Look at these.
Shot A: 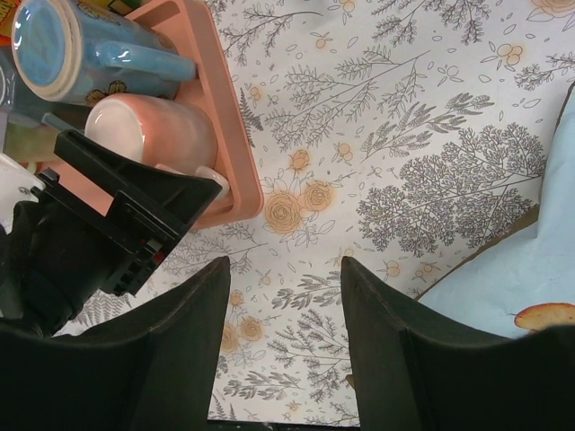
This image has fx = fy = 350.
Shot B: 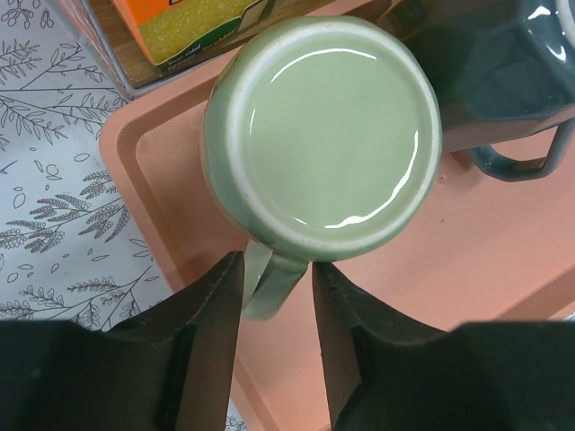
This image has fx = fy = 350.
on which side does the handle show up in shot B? right
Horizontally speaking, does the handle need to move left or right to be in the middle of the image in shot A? right
